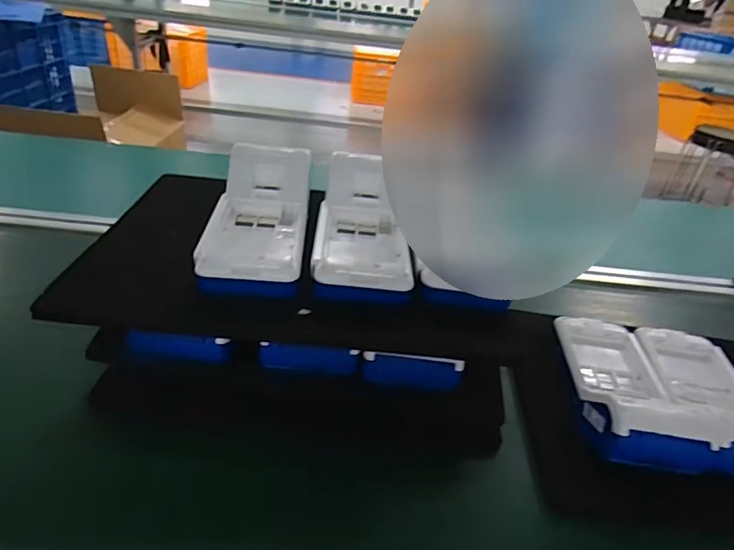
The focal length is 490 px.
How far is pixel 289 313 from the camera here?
14.41 inches

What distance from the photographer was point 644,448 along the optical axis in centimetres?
37.2

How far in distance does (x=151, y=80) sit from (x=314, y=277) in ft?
6.552

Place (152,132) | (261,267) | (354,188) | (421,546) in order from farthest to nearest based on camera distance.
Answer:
1. (152,132)
2. (354,188)
3. (421,546)
4. (261,267)

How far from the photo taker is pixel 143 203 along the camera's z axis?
0.489m

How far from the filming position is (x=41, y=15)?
158.8cm

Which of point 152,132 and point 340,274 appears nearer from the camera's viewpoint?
point 340,274

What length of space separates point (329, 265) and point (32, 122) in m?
1.600

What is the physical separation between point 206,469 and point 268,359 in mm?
122

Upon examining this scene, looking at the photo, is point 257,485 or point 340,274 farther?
point 257,485

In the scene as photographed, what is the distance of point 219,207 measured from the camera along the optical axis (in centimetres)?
43.7

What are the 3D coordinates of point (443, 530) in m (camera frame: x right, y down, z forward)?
(0.062, 0.208, 0.401)

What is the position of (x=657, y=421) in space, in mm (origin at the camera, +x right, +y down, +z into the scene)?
(220, 111, 374)

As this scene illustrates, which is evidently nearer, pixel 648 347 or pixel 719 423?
pixel 719 423

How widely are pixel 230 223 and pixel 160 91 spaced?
1.865 m

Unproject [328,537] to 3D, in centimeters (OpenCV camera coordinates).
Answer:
(-3.3, 22.2, 41.4)

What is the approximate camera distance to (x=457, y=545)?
39.5cm

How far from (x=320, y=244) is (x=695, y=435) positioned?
32.5 cm

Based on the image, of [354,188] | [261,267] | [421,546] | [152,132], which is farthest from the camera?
[152,132]

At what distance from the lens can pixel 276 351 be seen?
14.78 inches

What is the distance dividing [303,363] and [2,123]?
1659 mm

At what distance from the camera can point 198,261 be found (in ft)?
1.204

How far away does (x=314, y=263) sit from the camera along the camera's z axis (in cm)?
38.0
